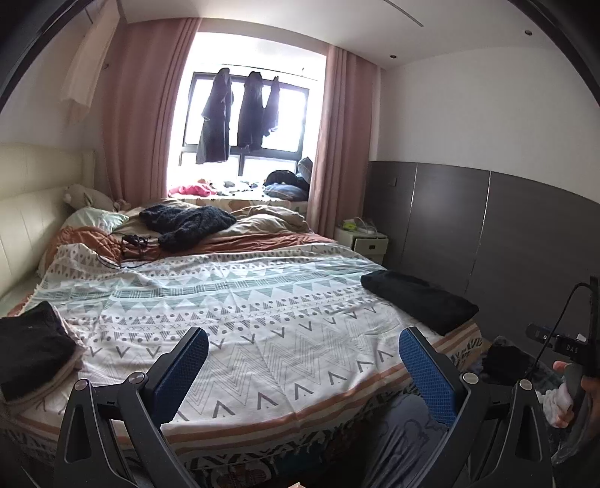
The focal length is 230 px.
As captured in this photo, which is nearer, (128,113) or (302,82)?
(128,113)

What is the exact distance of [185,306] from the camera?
63.0 centimetres

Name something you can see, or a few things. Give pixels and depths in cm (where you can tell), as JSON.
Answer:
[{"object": "dark knit", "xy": [184, 223]}, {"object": "bed", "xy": [263, 300], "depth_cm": 73.6}]

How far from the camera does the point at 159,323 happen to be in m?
0.525

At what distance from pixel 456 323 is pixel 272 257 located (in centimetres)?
84.1

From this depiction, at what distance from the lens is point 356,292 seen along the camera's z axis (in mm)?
850

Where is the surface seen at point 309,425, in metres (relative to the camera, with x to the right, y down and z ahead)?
(0.016, 0.302, 0.350)

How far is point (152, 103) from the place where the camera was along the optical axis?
1188mm

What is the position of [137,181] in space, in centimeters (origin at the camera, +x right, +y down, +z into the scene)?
(-128.6, -62.7, 139.8)

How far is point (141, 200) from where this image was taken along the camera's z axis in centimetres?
146.1

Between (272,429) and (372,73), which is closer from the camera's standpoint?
(272,429)

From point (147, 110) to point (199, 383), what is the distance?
189.9cm

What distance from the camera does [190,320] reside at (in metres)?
0.570

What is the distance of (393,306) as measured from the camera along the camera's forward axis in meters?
0.762

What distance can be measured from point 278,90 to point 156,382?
2632 millimetres

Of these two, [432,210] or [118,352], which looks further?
[432,210]

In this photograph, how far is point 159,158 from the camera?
1401 millimetres

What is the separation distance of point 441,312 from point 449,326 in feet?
0.184
